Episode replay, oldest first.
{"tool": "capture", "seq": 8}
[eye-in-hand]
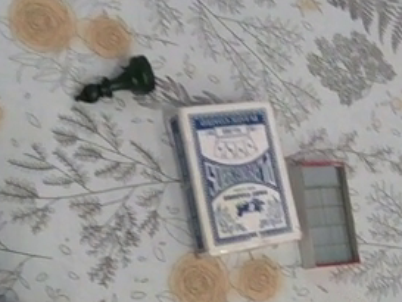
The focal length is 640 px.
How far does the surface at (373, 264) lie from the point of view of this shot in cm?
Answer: 44cm
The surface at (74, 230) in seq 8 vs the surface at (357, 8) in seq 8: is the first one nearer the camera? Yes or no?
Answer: Yes
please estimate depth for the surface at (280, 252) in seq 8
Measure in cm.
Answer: 41cm
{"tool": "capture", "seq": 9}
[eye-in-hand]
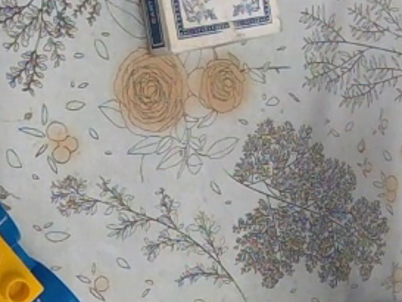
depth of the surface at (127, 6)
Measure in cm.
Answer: 29cm
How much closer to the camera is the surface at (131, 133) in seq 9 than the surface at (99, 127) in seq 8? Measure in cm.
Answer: 9cm
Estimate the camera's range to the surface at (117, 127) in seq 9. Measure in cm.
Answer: 29cm
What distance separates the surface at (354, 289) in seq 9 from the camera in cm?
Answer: 38cm
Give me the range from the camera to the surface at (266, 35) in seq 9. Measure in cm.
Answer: 34cm
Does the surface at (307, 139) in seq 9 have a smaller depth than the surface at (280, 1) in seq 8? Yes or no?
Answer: Yes
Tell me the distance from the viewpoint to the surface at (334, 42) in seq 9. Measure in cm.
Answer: 37cm
